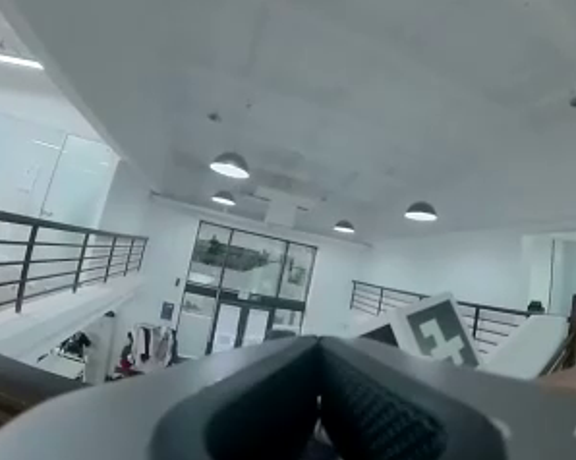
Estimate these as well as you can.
depth of the spot at (250, 234)	7.72 m
the spot at (58, 163) distance to camera	3.82 m
distance from camera to the spot at (489, 22)	1.77 m
the spot at (194, 259) depth from viewpoint	7.15 m
